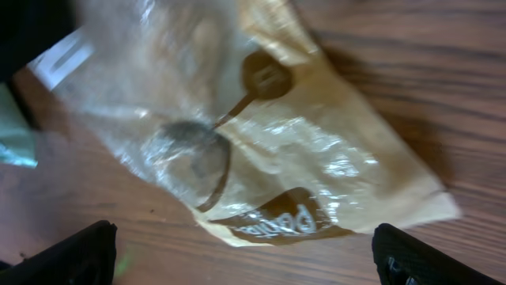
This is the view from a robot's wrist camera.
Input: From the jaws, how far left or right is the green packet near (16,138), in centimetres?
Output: 16.9 centimetres to the left, roughly.
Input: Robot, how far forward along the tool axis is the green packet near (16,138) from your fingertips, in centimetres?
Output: The green packet near (16,138): 9.5 centimetres.
